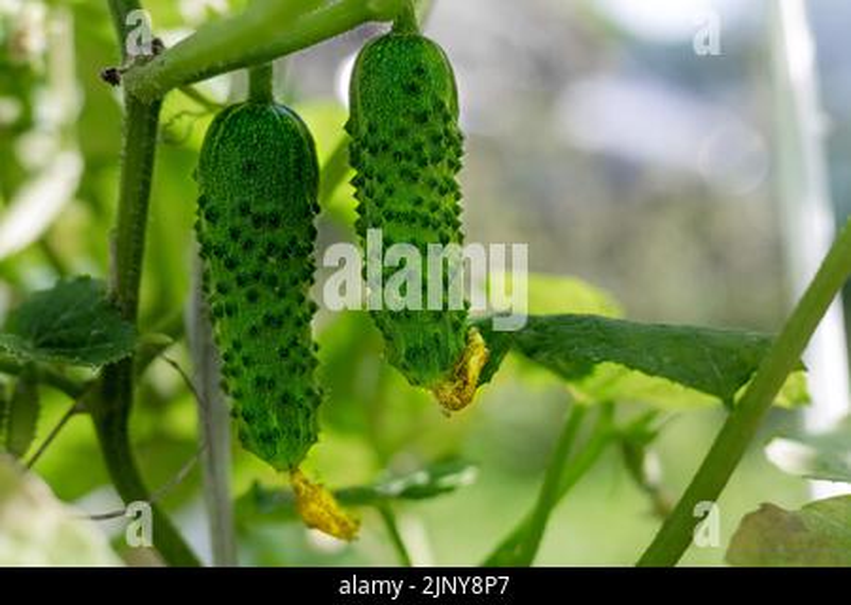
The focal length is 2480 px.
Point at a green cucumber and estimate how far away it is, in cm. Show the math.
Location: (415, 201)
Edge pixels: (392, 34), (449, 409)
Size in the image = sqrt((449 - 392)^2 + (409 - 34)^2) = 379 px
Actual size: about 9.4 cm
Distance = focal length * actual size / size in the image = 2480 * 9.4 / 379 = 61.5 cm
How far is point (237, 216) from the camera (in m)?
0.626
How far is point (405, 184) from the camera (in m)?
0.616
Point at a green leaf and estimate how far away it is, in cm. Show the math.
Location: (638, 352)
Edge pixels: (483, 333), (759, 360)
Size in the image = sqrt((759 - 483)^2 + (360 - 333)^2) = 277 px
Actual size: about 7.3 cm
Distance = focal length * actual size / size in the image = 2480 * 7.3 / 277 = 65.4 cm
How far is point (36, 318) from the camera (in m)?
0.669
